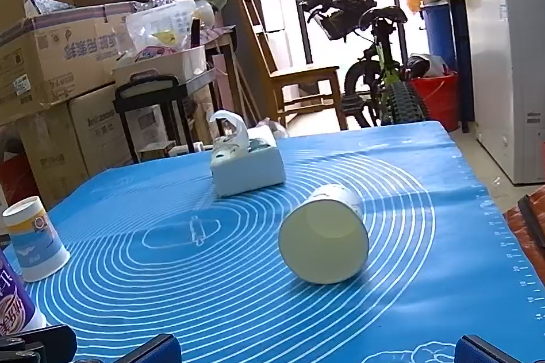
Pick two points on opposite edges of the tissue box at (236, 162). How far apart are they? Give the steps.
Physical size ≈ 8.7 cm
Edge pixels: (211, 169), (279, 152)
Size in the image = √((279 − 211)² + (169 − 152)²) = 70 px
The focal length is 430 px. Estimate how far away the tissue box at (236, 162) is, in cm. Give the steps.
Depth = focal length × physical size / size in the image = 430 × 8.7 / 70 = 53.4 cm
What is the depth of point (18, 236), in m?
0.39
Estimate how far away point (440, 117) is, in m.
2.08
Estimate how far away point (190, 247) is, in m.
0.43
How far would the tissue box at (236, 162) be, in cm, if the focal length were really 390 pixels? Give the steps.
Depth = focal length × physical size / size in the image = 390 × 8.7 / 70 = 48.5 cm
